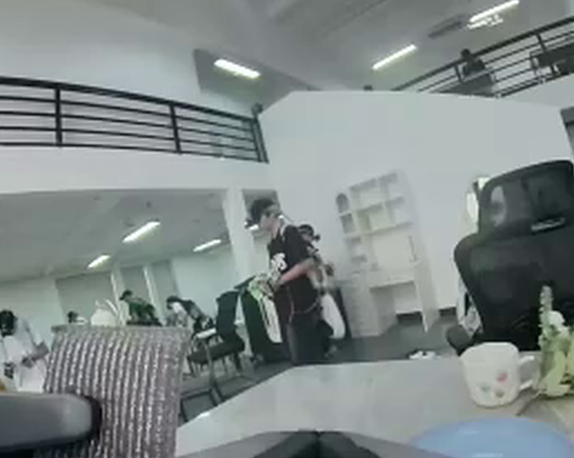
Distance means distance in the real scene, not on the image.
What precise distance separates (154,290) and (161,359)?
5443mm

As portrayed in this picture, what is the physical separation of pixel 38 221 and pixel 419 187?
14.776 ft

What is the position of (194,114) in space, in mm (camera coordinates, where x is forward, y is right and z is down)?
(4771, -1333, -1657)

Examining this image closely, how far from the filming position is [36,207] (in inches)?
129.98

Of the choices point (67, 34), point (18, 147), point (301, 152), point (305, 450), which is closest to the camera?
point (305, 450)

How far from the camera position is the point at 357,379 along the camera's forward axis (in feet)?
2.673

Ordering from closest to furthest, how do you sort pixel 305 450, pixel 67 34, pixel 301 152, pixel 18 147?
pixel 305 450 → pixel 18 147 → pixel 67 34 → pixel 301 152

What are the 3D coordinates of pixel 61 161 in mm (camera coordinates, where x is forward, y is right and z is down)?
(3286, -2396, -758)

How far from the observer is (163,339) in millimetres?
176

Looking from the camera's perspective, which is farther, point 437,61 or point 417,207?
point 437,61

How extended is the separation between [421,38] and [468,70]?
99.1 cm

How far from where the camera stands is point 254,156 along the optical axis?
539.4 centimetres

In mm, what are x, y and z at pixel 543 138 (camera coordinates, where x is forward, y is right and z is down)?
(3009, 2713, -1040)

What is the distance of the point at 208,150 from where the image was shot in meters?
4.821

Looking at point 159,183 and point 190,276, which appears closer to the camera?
point 159,183

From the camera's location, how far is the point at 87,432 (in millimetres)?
143

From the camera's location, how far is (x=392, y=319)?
13.400 ft

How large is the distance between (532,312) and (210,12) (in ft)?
18.414

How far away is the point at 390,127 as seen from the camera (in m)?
4.053

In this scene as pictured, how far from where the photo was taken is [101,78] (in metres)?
3.747

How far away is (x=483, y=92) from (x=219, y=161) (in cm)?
406.9

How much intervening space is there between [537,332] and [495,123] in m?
3.270

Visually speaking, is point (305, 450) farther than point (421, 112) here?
No
